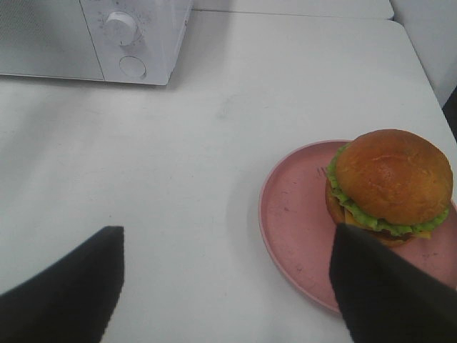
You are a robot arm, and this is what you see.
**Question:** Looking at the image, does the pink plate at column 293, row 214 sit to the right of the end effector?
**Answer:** yes

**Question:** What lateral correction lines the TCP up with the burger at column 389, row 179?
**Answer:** 0.138 m right or so.

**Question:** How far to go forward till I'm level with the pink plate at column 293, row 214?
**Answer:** The pink plate at column 293, row 214 is 0.239 m ahead.

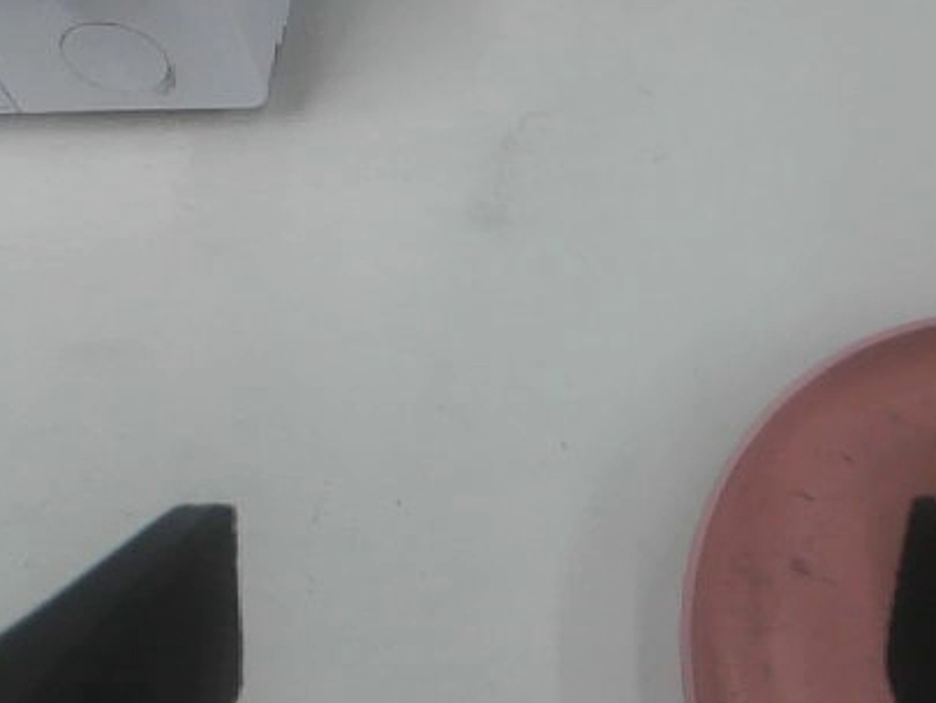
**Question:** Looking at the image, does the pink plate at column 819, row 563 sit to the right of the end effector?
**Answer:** yes

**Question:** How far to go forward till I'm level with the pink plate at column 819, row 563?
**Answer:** The pink plate at column 819, row 563 is 0.194 m ahead.

